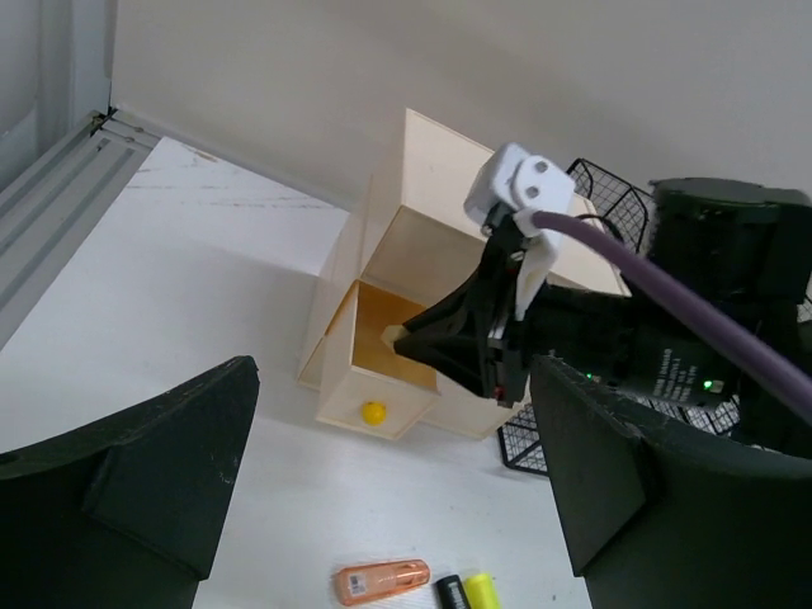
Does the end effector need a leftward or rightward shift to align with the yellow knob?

left

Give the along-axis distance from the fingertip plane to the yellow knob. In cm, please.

around 9.5cm

